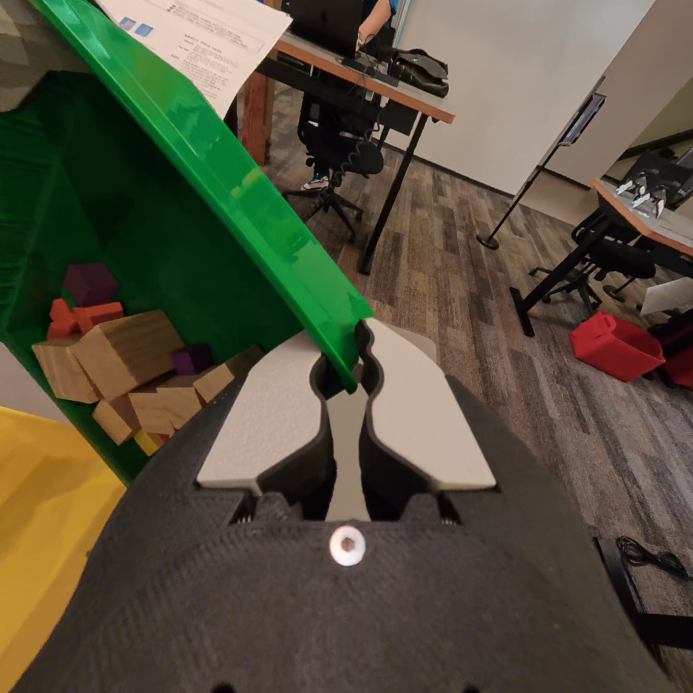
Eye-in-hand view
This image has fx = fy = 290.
> Pixel <680, 337> and pixel <523, 89>: which is further from the camera?
pixel <523, 89>
> How much deeper does pixel <306, 505> sit in the image than pixel <78, 410>?
about 0.160 m
> Quick check: how far is pixel <78, 410> from pixel <523, 89>?
about 4.796 m
> What is the Euclidean distance between pixel <306, 505> and pixel <194, 194>?
about 0.382 m
> what is distance of pixel <640, 343> to the camera
about 2.093 m
> Tell me the distance from the viewpoint to pixel <194, 194>.
about 0.192 m
